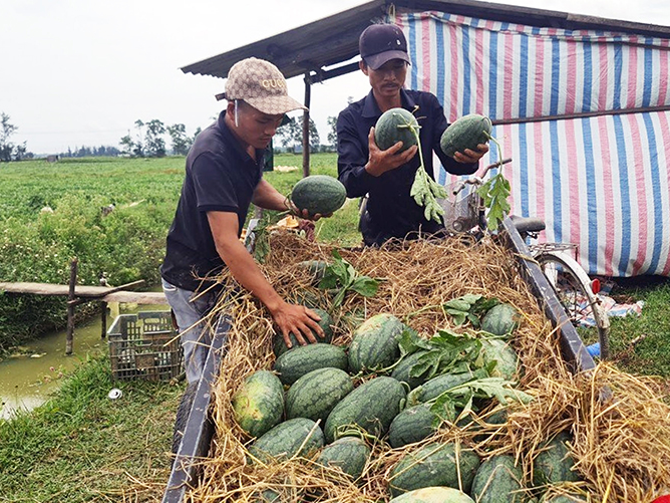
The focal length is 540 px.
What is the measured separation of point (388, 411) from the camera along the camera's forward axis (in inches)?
82.0

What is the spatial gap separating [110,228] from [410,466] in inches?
457

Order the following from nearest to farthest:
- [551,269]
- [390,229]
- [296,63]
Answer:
[390,229]
[551,269]
[296,63]

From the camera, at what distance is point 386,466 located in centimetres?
188

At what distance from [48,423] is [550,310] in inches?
190

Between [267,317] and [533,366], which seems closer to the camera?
[533,366]

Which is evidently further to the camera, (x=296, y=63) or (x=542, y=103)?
(x=296, y=63)

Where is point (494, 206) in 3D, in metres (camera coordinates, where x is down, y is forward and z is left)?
(-0.26, 3.13, -0.93)

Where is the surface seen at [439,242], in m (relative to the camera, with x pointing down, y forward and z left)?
(-0.06, 3.70, -0.72)

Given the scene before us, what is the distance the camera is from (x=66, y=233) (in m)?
10.4

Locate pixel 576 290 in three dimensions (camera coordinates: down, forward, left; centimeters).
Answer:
(40, 552, -249)

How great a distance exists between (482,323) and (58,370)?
6119mm

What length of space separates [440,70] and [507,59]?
0.96 meters

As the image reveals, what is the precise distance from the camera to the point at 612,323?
6319 mm

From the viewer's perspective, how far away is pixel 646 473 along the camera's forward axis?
5.31 ft

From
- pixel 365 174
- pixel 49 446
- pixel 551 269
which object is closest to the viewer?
pixel 365 174

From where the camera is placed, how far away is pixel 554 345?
2.29 meters

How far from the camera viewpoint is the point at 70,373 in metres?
6.50

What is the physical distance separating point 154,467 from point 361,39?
371 cm

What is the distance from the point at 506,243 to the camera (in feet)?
11.3

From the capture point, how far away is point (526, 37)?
25.3 ft

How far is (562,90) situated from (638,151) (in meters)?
1.36

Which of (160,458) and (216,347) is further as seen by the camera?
(160,458)
